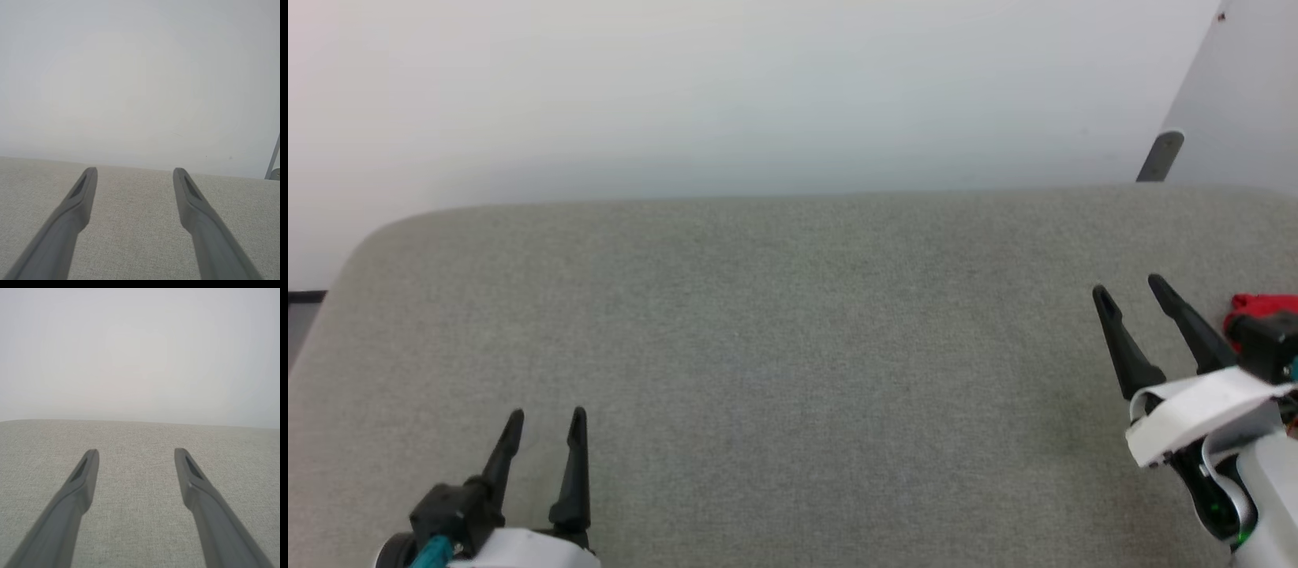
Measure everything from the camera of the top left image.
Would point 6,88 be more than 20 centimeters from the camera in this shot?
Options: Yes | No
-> Yes
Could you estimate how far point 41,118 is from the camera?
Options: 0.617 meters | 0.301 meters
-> 0.617 meters
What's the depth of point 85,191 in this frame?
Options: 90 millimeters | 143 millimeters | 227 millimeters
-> 90 millimeters
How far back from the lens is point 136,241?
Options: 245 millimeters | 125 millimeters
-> 245 millimeters
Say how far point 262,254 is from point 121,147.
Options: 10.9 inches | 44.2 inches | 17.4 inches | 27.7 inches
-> 17.4 inches
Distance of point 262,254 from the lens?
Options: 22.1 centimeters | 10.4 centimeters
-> 22.1 centimeters
